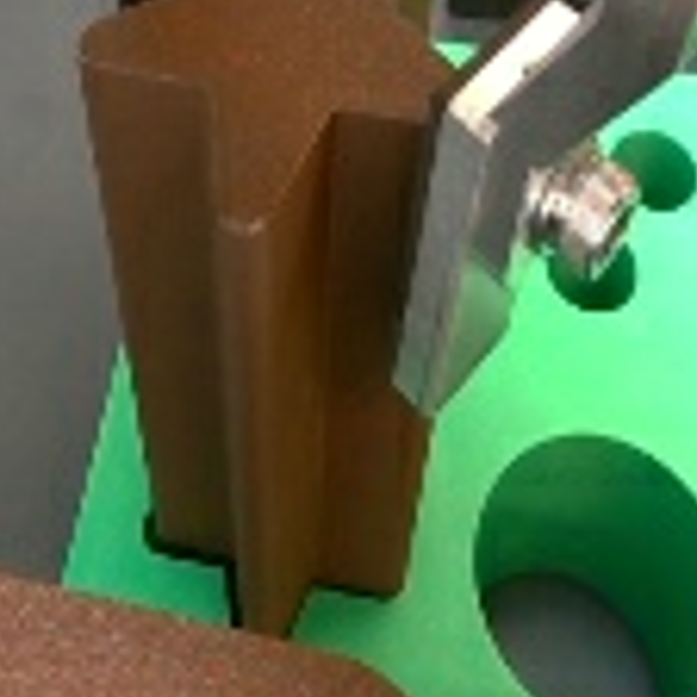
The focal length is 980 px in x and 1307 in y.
Input: Identify the one closer to the camera: the spot at (351, 345) or the spot at (239, 196).
Output: The spot at (239, 196).
Input: In this picture, how far from the camera is the spot at (270, 21), in m?
Output: 0.142 m.
Input: How do the spot at (121, 9) and the spot at (656, 488) compare, which is closer to the camera?
Output: The spot at (121, 9).
Input: Looking at this photo, what's the depth of the spot at (177, 295), in m?
Output: 0.158 m.
Input: please estimate depth for the spot at (420, 96)
(in m)
Output: 0.135 m.
Input: How far off is the spot at (239, 196) from the spot at (656, 488), in m?
Output: 0.134 m.
Input: How far does the spot at (177, 295) sit from the spot at (270, 21), in m?
Output: 0.037 m.
Input: Please compute the straight-line distance between the spot at (121, 9) and the spot at (351, 345). (in m)
Output: 0.055 m.
